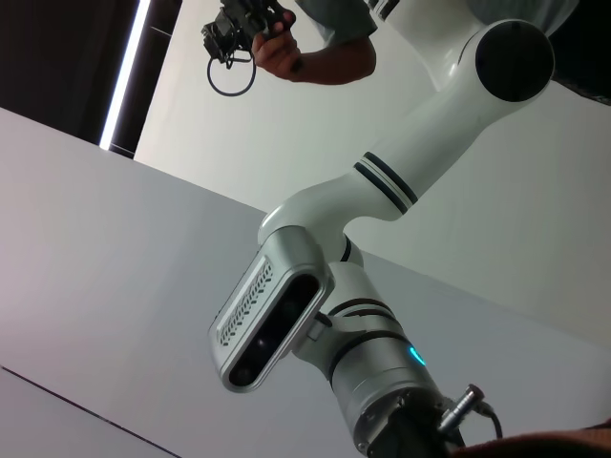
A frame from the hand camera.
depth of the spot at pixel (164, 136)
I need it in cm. Around 212.6 cm.
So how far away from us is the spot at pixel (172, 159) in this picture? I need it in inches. Around 83.2 in.
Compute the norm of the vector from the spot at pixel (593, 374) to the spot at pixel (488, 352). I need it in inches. Around 5.3 in.
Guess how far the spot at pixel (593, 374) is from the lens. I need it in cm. Around 76.9 cm.
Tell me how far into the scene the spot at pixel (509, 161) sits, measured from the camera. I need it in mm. Around 1833 mm.
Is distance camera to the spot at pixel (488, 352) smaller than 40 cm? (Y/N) N.
